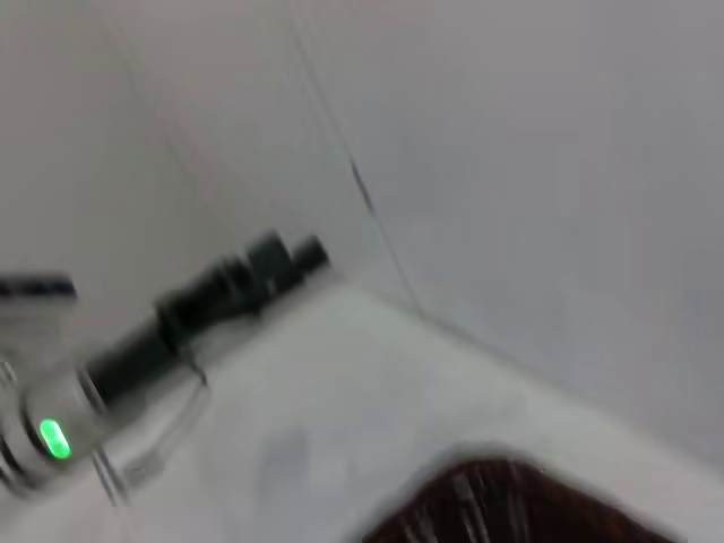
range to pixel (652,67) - 27.3 centimetres
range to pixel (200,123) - 81.4 centimetres
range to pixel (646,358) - 38.5 centimetres
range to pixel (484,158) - 39.9 centimetres
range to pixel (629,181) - 31.8 centimetres
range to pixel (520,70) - 33.4 centimetres
